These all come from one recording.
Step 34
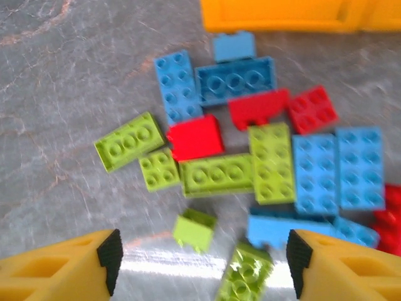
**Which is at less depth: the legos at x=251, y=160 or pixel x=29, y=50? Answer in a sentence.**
Of pixel x=29, y=50 and the legos at x=251, y=160, the one nearer the lens is the legos at x=251, y=160.

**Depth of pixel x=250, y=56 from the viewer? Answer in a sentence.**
The scene depth at pixel x=250, y=56 is 7.7 in.

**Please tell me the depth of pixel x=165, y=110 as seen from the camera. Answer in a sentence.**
The camera sees pixel x=165, y=110 at a depth of 8.6 in.

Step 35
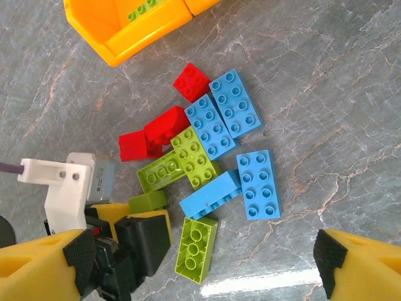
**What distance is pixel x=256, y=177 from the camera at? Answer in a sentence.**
The range from the camera to pixel x=256, y=177 is 9.1 in.

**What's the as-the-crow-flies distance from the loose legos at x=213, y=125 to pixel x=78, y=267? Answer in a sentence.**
The direct distance between the loose legos at x=213, y=125 and pixel x=78, y=267 works out to 7.5 in.

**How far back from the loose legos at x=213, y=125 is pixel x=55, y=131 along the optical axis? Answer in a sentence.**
The front-to-back separation from the loose legos at x=213, y=125 back to pixel x=55, y=131 is 5.4 in.

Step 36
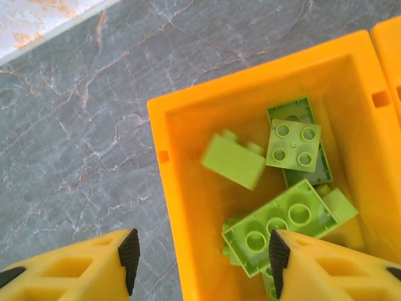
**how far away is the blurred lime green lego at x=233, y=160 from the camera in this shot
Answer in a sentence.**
The depth of the blurred lime green lego at x=233, y=160 is 5.5 in.

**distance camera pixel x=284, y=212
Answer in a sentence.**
The scene depth at pixel x=284, y=212 is 5.9 in.

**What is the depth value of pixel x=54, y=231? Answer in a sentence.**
The scene depth at pixel x=54, y=231 is 10.2 in.

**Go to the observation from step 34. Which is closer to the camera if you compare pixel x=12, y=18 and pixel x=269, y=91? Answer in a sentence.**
Of pixel x=12, y=18 and pixel x=269, y=91, the camera is closer to pixel x=269, y=91.

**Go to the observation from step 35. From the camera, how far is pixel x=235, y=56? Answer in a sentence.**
From the lens, pixel x=235, y=56 is about 10.4 in away.

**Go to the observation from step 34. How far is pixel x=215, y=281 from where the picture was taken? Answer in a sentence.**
Along the camera's viewing axis, pixel x=215, y=281 is 9.1 in out.

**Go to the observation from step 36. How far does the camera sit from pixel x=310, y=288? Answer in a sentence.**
The image puts pixel x=310, y=288 at a depth of 2.4 in.

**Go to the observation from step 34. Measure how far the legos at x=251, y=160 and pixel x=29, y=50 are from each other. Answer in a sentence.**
A string stretched from the legos at x=251, y=160 to pixel x=29, y=50 would measure 10.4 in.

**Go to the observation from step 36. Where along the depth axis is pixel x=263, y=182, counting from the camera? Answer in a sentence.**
As far as I can tell, pixel x=263, y=182 is 7.7 in from the camera.

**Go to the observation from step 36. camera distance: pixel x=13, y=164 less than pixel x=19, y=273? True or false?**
false

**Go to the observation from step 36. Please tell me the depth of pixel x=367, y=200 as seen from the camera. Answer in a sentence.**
Seen from the camera, pixel x=367, y=200 lies at a depth of 5.6 in.

